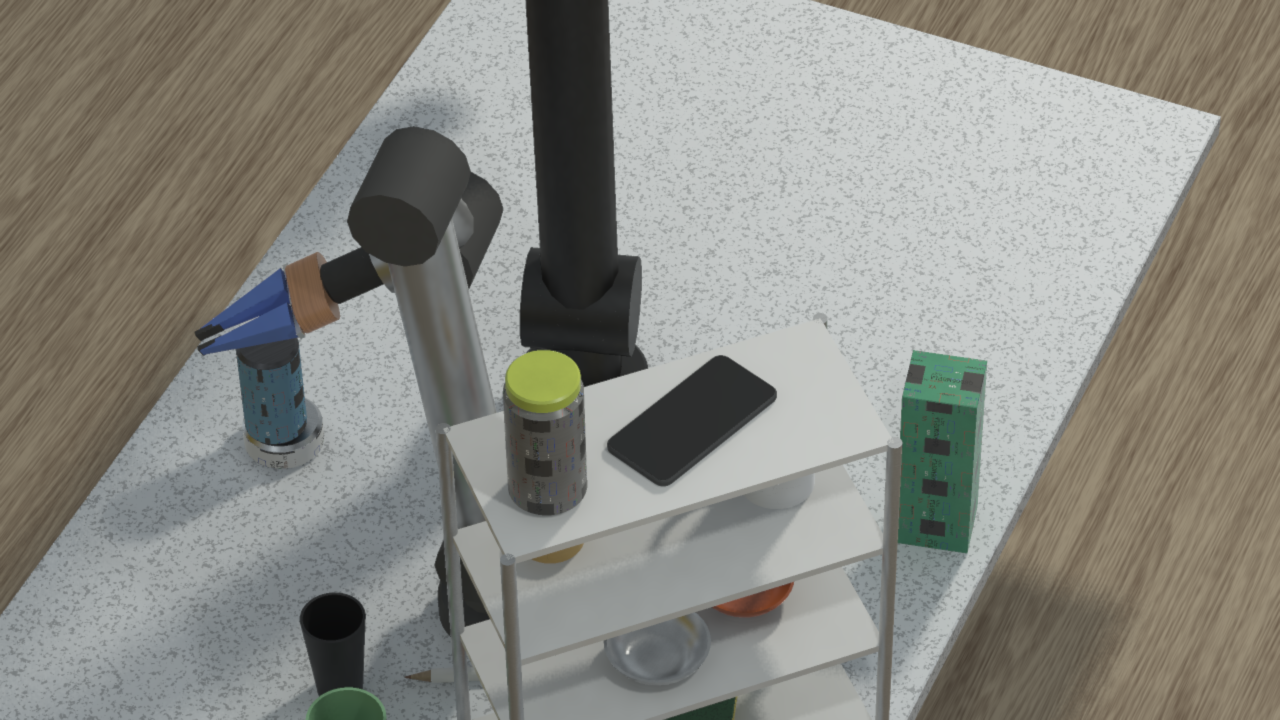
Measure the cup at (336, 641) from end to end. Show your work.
Real size ~ 9.5 cm
Edges: (328, 593), (344, 687)
Apparent size = sqrt((344 - 328)**2 + (687 - 593)**2) = 95 px
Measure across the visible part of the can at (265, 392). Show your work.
Real size ~ 6.6 cm
Edges: (241, 396), (303, 388)
Apparent size = sqrt((303 - 241)**2 + (396 - 388)**2) = 63 px
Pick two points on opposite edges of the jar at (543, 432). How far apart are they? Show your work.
Real size ~ 7.1 cm
Edges: (505, 434), (585, 431)
Apparent size = sqrt((585 - 505)**2 + (434 - 431)**2) = 80 px
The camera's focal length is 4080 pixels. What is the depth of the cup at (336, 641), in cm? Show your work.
Distance from the camera = focal length * real size / apparent size = 4080 * 9.5 / 95 = 408.0 cm
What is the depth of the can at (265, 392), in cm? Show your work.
Distance from the camera = focal length * real size / apparent size = 4080 * 6.6 / 63 = 427.4 cm
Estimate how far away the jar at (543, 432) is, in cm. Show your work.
Distance from the camera = focal length * real size / apparent size = 4080 * 7.1 / 80 = 362.1 cm
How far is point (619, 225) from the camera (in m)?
4.58
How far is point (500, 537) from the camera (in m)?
3.67
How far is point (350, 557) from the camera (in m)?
4.24
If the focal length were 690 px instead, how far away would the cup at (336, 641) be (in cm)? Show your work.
Distance from the camera = focal length * real size / apparent size = 690 * 9.5 / 95 = 69.0 cm
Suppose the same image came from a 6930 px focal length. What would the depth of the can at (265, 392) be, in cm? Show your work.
Distance from the camera = focal length * real size / apparent size = 6930 * 6.6 / 63 = 726.0 cm
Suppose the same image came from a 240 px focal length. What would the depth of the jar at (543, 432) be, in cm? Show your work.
Distance from the camera = focal length * real size / apparent size = 240 * 7.1 / 80 = 21.3 cm
